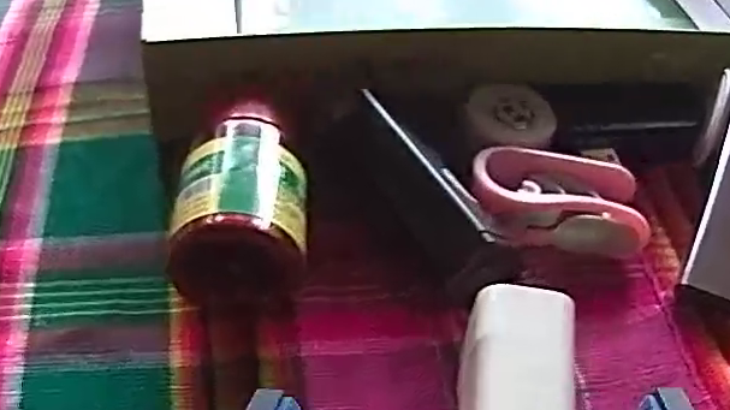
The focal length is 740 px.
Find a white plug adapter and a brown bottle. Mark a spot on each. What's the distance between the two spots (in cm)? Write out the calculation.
White plug adapter: pixel (515, 400), depth ≈ 13.4 cm
Brown bottle: pixel (236, 201), depth ≈ 15.5 cm
Difference in the image plane ≈ 7.0 cm
Depth difference = 15.5 − 13.4 = 2.1 cm
Distance = √(difference in the image plane² + depth difference²) = √(7.0² + 2.1²) = 7.3 cm
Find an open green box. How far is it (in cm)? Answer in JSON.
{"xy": [469, 51], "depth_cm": 20.9}
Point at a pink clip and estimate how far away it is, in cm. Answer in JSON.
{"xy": [564, 201], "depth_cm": 19.2}
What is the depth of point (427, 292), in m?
0.186
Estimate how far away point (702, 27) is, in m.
0.300
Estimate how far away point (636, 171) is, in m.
0.232
